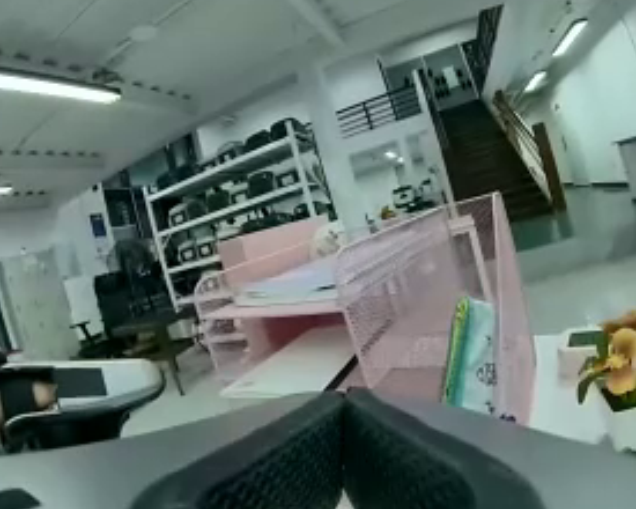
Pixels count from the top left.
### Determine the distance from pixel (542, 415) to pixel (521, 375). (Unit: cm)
5.7 centimetres

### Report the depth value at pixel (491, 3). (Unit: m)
2.421 metres

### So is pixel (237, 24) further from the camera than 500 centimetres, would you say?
no

